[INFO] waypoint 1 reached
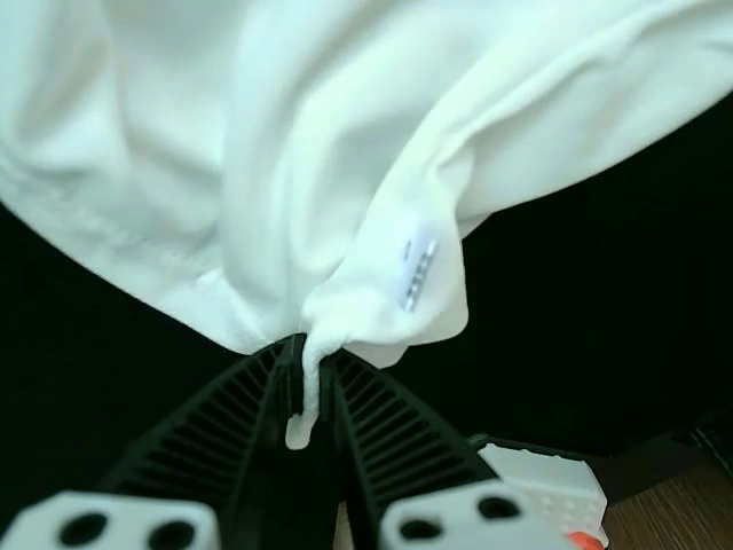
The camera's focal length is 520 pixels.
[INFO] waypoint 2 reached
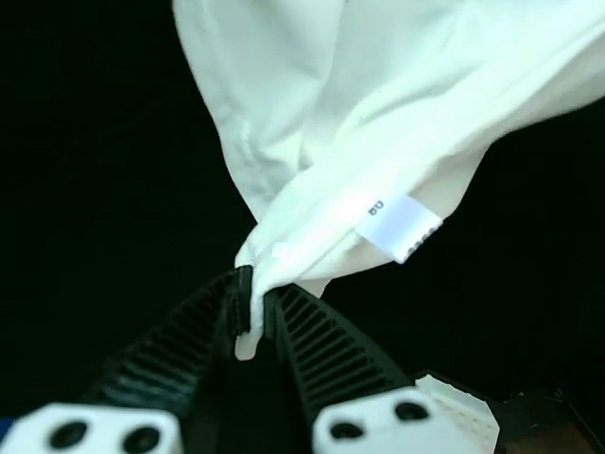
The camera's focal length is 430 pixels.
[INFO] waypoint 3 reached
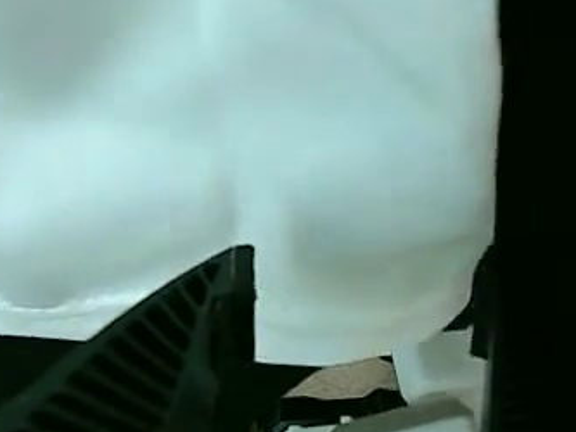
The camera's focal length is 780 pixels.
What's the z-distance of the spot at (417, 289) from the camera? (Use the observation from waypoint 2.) about 23.0 cm
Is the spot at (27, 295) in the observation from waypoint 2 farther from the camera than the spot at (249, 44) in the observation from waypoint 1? yep
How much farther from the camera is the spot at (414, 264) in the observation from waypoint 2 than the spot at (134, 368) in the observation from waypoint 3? 10.5 cm
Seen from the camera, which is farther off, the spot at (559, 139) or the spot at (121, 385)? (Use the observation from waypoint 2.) the spot at (559, 139)
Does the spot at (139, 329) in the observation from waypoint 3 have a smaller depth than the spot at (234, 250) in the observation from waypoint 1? yep
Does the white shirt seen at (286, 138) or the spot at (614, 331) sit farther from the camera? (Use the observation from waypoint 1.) the spot at (614, 331)
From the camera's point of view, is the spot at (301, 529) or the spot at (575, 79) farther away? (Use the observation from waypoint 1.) the spot at (301, 529)
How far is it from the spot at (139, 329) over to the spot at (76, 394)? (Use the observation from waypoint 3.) about 1.8 cm
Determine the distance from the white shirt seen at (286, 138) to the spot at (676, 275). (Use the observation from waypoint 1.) about 12.5 cm
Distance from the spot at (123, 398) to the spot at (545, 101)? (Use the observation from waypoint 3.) about 9.4 cm
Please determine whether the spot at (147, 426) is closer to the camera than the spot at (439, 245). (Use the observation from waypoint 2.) yep
